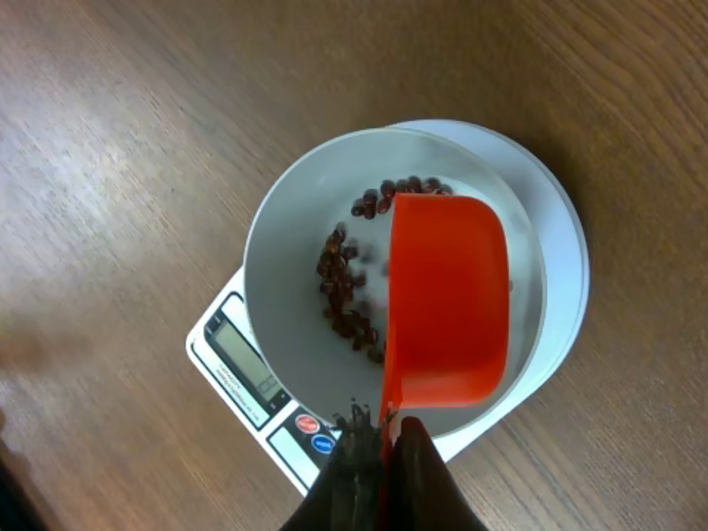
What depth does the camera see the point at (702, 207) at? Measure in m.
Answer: 0.212
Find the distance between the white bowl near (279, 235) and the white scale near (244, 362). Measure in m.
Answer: 0.108
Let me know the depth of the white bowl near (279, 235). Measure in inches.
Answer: 8.3
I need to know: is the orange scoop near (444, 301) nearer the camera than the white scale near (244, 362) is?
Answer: Yes
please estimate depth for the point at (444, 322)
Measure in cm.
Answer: 11.4
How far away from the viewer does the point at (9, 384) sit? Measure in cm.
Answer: 38.8
